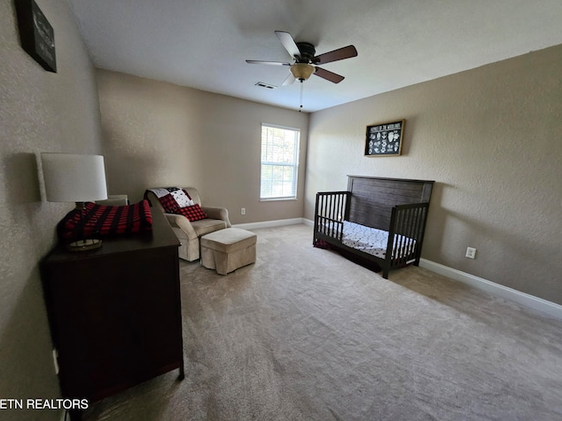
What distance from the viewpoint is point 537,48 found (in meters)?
2.04

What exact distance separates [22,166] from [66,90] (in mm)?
1065

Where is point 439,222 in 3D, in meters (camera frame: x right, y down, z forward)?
(2.04, 0.15, 2.88)

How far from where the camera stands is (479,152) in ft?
8.18

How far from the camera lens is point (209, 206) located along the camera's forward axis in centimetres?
403

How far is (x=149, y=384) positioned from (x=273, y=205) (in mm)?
3657

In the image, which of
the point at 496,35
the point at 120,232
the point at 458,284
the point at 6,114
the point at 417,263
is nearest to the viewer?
the point at 6,114

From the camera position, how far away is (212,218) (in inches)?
133

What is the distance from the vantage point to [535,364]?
60.7 inches

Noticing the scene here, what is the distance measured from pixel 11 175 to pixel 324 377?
179 centimetres

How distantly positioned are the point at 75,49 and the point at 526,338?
4400 mm

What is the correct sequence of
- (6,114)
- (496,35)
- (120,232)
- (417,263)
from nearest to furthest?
(6,114)
(120,232)
(496,35)
(417,263)

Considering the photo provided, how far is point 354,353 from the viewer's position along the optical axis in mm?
1580

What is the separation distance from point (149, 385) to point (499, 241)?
3370 millimetres

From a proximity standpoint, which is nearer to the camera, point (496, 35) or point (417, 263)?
point (496, 35)

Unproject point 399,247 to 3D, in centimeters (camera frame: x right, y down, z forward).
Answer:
(146, 46, 277)

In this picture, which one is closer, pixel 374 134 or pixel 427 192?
pixel 427 192

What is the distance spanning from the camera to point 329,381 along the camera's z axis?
1.36 meters

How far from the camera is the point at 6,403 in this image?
0.66 metres

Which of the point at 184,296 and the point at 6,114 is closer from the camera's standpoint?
the point at 6,114

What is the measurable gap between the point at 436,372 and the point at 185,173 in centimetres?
378

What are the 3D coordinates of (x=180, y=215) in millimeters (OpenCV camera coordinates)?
(-1238, 67, 2764)

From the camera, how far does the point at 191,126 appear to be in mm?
3610
